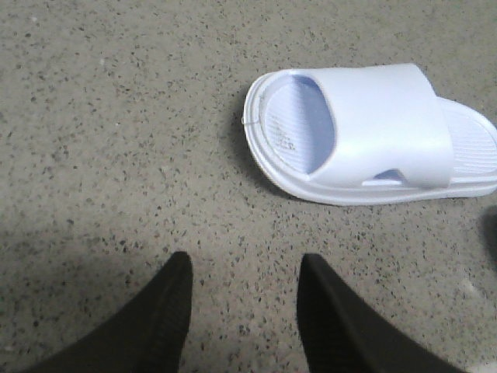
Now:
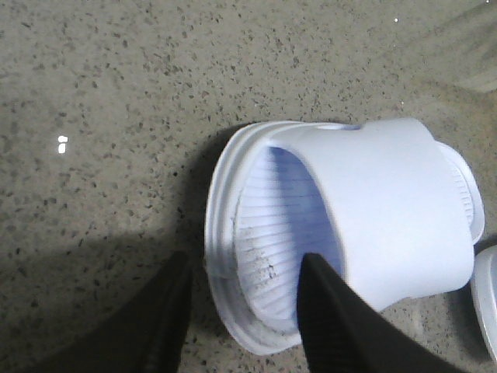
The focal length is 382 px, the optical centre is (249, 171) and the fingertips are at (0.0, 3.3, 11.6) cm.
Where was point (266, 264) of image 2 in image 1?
[288, 141]
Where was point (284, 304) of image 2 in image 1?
[301, 165]
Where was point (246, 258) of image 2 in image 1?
[271, 129]
